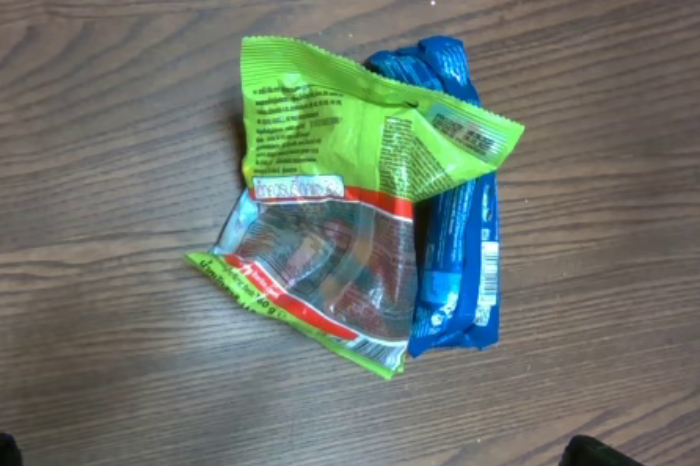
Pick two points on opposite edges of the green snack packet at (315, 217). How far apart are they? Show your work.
True size: about 12.8 cm
Edge pixels: (267, 314), (386, 79)
Apparent size = sqrt((386 - 267)^2 + (314 - 79)^2) = 263 px
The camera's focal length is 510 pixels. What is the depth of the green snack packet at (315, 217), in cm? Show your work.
Depth = focal length * true size / apparent size = 510 * 12.8 / 263 = 24.8 cm
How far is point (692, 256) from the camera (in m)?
0.35
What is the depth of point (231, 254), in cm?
26.4
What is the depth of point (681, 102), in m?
0.35
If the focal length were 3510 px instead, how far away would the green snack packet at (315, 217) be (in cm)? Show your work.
Depth = focal length * true size / apparent size = 3510 * 12.8 / 263 = 170.8 cm
